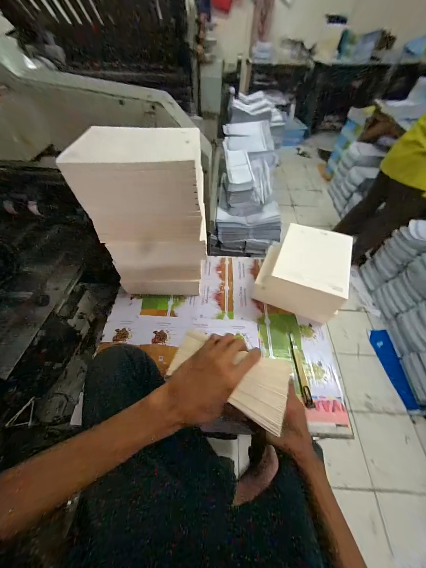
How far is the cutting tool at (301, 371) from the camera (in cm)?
50.1
